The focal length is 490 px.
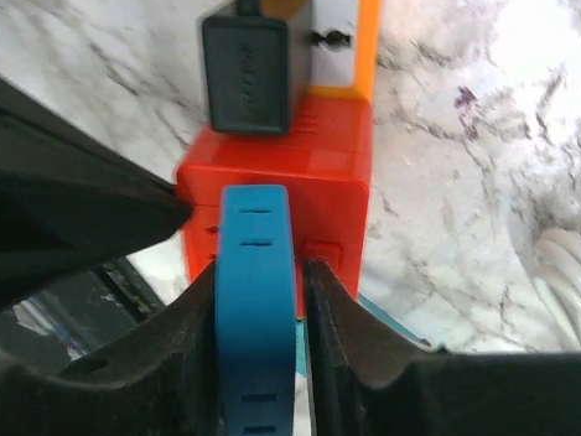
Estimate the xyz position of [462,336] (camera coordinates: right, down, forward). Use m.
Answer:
(0.101, 0.069, 0.285)

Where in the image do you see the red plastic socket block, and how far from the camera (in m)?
(307, 161), 0.142 m

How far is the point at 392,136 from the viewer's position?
0.735 feet

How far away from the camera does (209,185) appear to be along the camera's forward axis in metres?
0.143

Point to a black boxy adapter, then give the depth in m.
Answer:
[252, 74], 0.136 m

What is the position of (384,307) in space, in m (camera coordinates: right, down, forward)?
(0.055, 0.052, 0.283)

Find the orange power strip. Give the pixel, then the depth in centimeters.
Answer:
[369, 30], 17.0 centimeters

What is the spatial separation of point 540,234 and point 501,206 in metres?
0.026

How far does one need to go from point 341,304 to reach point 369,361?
0.100 feet

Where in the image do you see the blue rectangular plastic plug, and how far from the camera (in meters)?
(254, 316), 0.104 meters

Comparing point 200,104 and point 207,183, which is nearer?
point 207,183

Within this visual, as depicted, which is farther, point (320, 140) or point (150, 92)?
point (150, 92)

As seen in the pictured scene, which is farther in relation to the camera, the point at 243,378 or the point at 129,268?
the point at 129,268

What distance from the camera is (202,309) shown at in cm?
10.3

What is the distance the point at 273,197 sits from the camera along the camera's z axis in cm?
13.0

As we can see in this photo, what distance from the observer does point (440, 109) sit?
8.39 inches

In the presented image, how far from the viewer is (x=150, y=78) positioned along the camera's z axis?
0.229m

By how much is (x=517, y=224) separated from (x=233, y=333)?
0.184 metres

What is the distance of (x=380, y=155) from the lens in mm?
230

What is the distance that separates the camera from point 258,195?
13.0 cm
